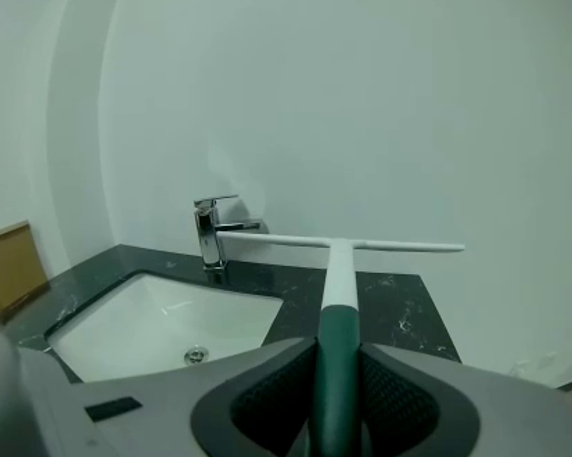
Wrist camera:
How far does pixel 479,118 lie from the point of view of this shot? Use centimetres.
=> 27.7cm, roughly.
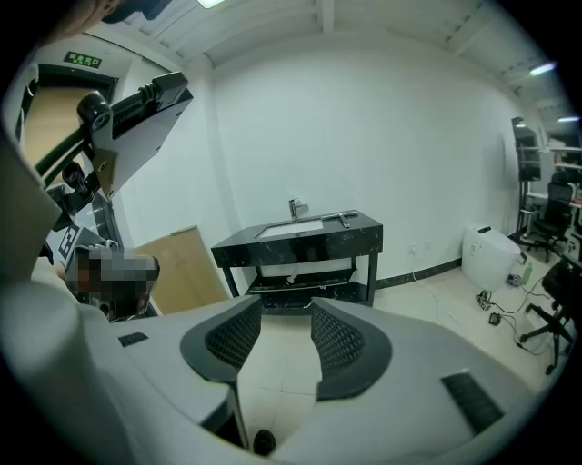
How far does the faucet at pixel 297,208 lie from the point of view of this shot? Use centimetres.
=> 108.9cm, roughly.
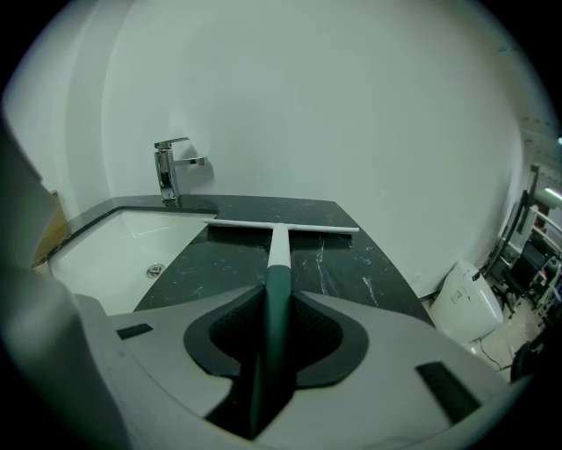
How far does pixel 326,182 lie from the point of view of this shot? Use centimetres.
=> 34.7cm, roughly.
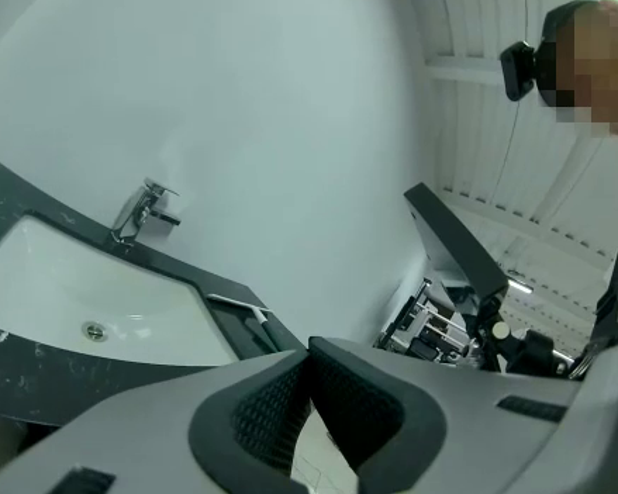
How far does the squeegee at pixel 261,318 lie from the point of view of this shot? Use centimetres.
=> 53.9cm, roughly.
